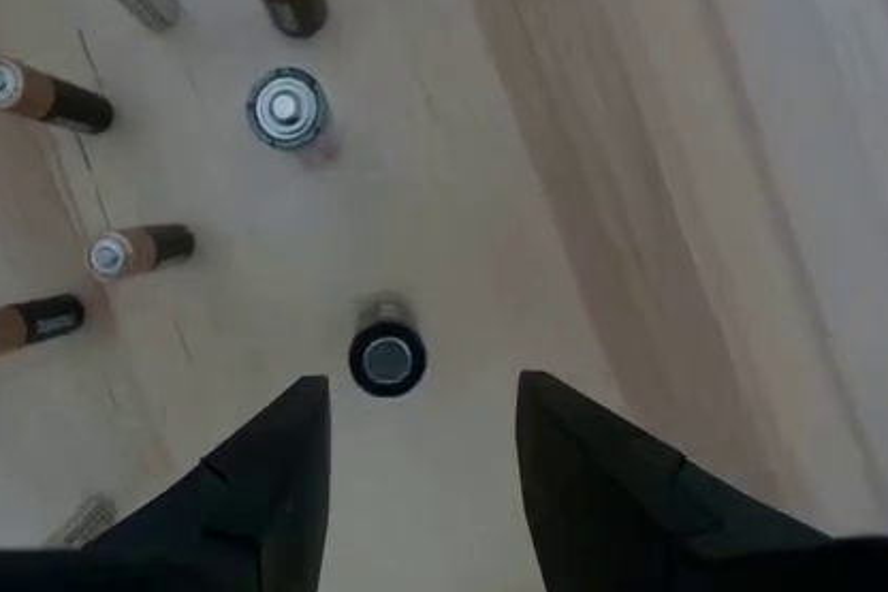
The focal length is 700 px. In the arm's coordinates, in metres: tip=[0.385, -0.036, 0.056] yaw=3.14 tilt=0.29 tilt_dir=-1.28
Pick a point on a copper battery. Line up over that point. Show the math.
Copper battery: pixel (22, 88)
Going straight down, the gripper lands at: (408, 384)
Error right in the picture ≈ -0.072 m
Error up in the picture ≈ 0.053 m
Picture right, in the arm's axes = (cos(yaw), sin(yaw)) = (cos(3.14), sin(3.14)) = (-1.000, 0.002)
Picture up, in the arm's axes = (-sin(yaw), cos(yaw)) = (-0.002, -1.000)
Move = error right × picture right + error up × picture up = -0.072 × (-1.000, 0.002) + 0.053 × (-0.002, -1.000) = (0.072, -0.053) m
New position = tip + move = (0.385, -0.036) + (0.072, -0.053) = (0.457, -0.089) m
Distance to move = √(0.072² + (-0.053)²) = 0.089 m
Lined up before moving (within 0.02 m)? 0.089 ≥ 0.02, so no
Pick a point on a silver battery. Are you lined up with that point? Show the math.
Silver battery: pixel (287, 103)
Going straight down, the gripper lands at: (408, 384)
Error right in the picture ≈ -0.021 m
Error up in the picture ≈ 0.048 m
Picture right, in the arm's axes = (cos(yaw), sin(yaw)) = (cos(3.14), sin(3.14)) = (-1.000, 0.002)
Picture up, in the arm's axes = (-sin(yaw), cos(yaw)) = (-0.002, -1.000)
Move = error right × picture right + error up × picture up = -0.021 × (-1.000, 0.002) + 0.048 × (-0.002, -1.000) = (0.021, -0.048) m
New position = tip + move = (0.385, -0.036) + (0.021, -0.048) = (0.406, -0.084) m
Distance to move = √(0.021² + (-0.048)²) = 0.052 m
Lined up (within 0.02 m)? 0.052 ≥ 0.02, so no
